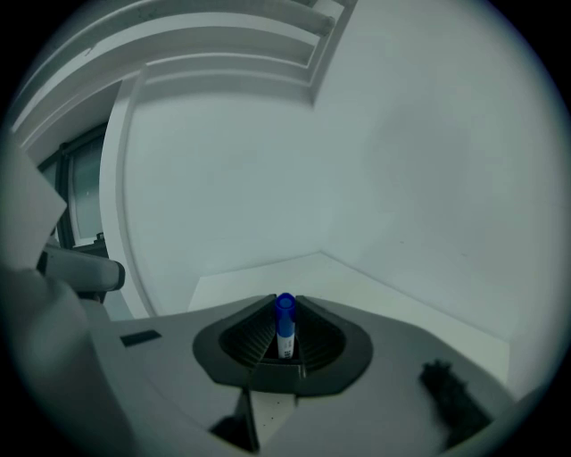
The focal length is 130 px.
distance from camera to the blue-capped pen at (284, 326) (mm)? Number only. 101
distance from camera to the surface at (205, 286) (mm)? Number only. 437
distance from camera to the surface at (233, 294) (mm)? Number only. 401
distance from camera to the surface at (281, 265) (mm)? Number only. 596
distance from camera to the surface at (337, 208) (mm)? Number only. 574
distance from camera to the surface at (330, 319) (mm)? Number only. 65
